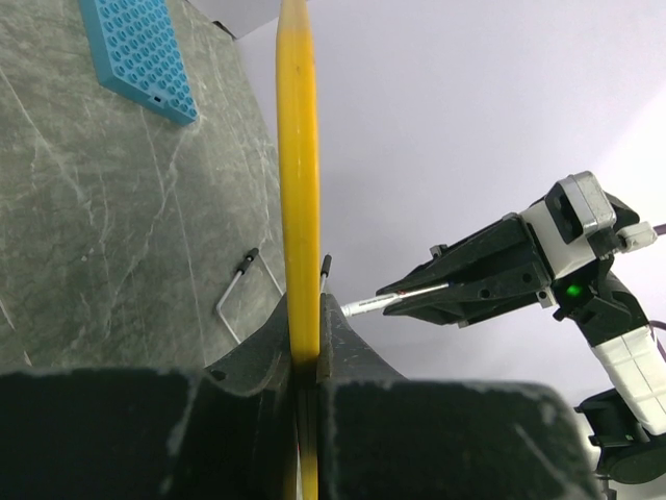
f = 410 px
- true distance the spot at pixel 408,266 to the spot at pixel 373,24: 463 mm
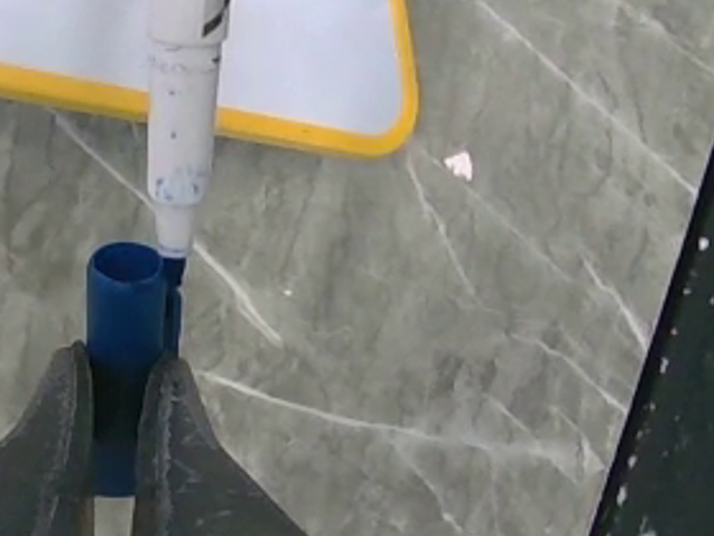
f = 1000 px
- true distance the spot at pixel 149,376 to the spot at pixel 210,371: 167 mm
